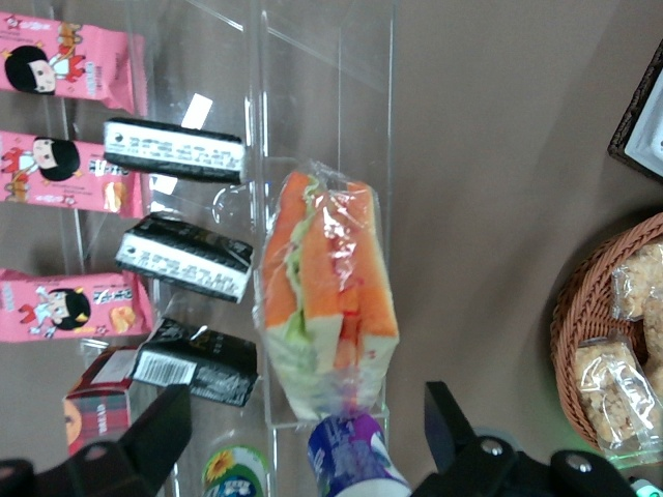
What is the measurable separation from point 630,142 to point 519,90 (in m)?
0.124

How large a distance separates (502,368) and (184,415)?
401mm

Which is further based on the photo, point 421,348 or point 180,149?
point 421,348

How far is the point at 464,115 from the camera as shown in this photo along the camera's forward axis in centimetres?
38.7

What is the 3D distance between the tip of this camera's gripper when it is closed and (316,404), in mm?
61

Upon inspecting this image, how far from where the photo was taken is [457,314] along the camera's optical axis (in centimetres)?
42.7

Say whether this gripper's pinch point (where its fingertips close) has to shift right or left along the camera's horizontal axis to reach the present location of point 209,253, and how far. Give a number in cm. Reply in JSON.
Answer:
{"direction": "left", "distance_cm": 6.5}

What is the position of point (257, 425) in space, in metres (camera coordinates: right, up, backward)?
(-0.076, -0.170, -0.382)

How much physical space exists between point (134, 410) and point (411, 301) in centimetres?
26.6

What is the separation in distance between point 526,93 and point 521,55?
36 millimetres

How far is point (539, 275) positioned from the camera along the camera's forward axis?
1.424ft

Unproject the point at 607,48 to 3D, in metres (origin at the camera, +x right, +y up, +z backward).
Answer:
(0.273, 0.202, -0.397)

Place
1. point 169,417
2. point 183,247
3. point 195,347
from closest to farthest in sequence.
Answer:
point 169,417
point 183,247
point 195,347

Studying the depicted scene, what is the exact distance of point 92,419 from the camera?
270 mm

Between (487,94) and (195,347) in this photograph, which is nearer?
(195,347)

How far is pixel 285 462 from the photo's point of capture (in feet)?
1.363

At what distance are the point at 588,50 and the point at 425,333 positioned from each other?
0.331 meters

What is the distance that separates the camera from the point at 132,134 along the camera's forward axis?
0.698 ft

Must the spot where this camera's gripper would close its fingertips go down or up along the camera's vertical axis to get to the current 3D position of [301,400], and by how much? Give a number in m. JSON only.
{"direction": "down", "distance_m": 0.024}

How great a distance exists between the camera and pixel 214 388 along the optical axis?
0.248 meters

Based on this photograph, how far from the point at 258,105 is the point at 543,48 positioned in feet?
0.926

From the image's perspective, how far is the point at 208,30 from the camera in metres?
0.336

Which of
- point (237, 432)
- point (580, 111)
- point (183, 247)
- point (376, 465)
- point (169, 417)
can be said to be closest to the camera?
point (169, 417)

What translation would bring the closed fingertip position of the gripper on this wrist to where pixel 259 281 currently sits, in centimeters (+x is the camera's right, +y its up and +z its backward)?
(-2.0, 4.1, -0.1)

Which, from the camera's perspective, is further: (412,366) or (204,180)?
(412,366)

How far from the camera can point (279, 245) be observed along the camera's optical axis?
0.540 feet

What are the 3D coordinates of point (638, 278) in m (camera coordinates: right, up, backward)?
(0.307, -0.029, -0.400)
